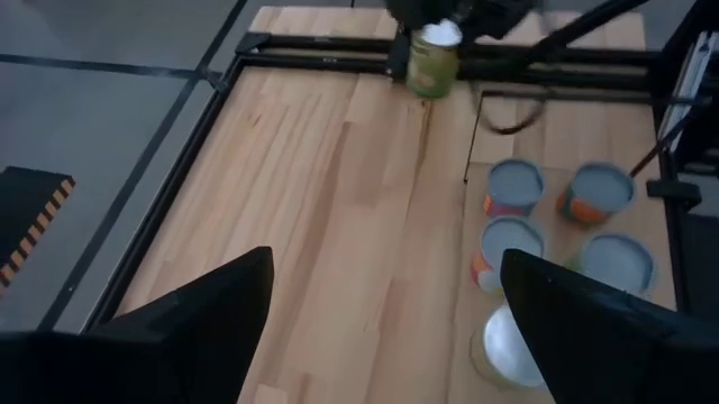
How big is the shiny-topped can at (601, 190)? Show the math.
Real size ≈ 7.3 cm
Edge pixels: (579, 221), (618, 167)
Size in the image = sqrt((618 - 579)^2 + (221 - 167)^2) = 67 px
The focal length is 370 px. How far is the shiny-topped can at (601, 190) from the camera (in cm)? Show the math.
Depth = focal length * real size / size in the image = 370 * 7.3 / 67 = 40.3 cm
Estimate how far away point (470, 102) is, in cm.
62.1
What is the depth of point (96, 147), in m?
1.976
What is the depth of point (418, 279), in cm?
48.8
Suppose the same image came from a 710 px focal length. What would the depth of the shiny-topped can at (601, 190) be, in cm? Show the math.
Depth = focal length * real size / size in the image = 710 * 7.3 / 67 = 77.4 cm
